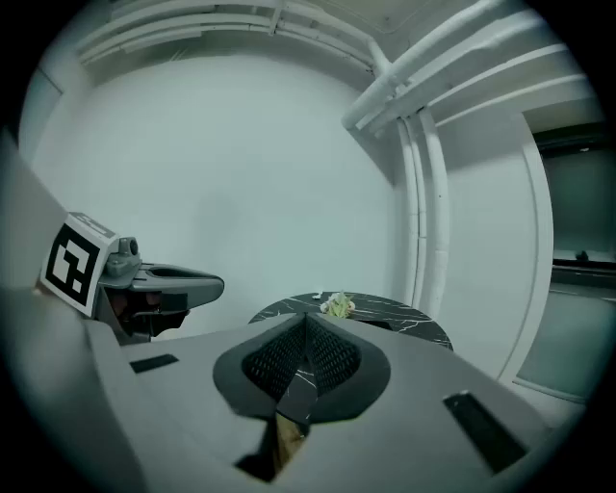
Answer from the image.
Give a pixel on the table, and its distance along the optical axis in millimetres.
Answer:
(405, 319), 525 millimeters
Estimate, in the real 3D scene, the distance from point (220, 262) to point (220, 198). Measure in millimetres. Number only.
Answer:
335
